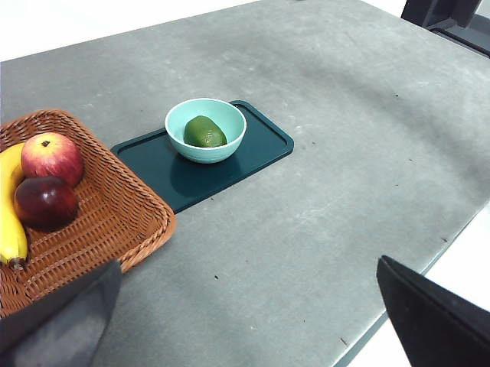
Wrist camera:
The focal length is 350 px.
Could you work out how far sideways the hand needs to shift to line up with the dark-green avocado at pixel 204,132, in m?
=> 0.072 meters left
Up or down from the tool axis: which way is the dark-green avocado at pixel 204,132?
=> down
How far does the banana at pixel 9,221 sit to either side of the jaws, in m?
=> 0.272 meters left
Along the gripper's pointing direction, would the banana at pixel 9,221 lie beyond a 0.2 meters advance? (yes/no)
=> yes
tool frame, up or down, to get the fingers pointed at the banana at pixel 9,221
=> down
